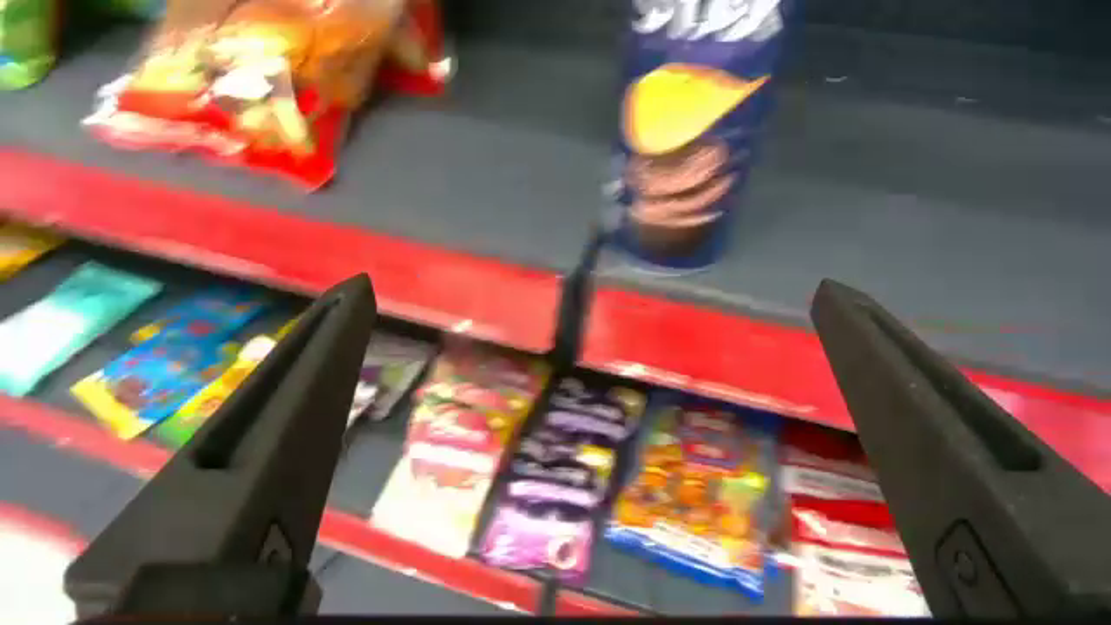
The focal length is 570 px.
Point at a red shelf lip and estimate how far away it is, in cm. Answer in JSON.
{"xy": [264, 245], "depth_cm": 33.2}
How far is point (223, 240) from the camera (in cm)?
33.9
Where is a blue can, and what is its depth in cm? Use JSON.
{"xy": [703, 42], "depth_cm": 21.1}
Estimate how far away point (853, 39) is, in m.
0.428
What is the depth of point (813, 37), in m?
0.434
